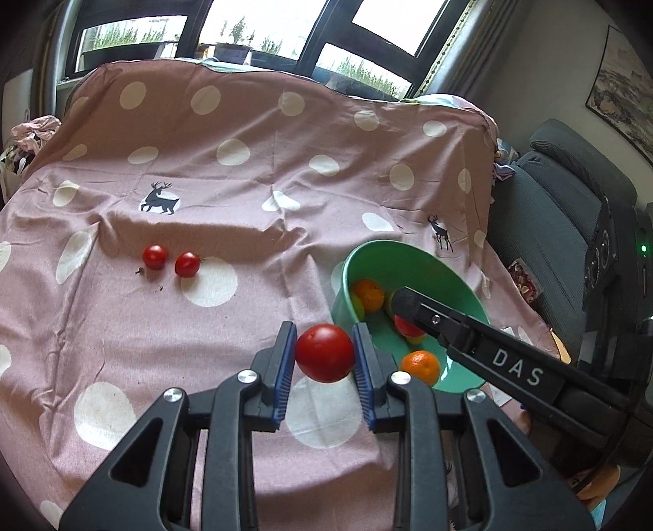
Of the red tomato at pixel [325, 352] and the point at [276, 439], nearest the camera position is the red tomato at pixel [325, 352].
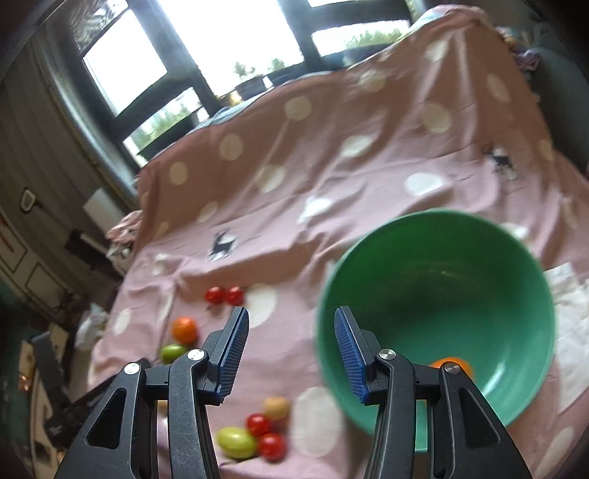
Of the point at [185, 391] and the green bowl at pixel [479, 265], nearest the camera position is the point at [185, 391].
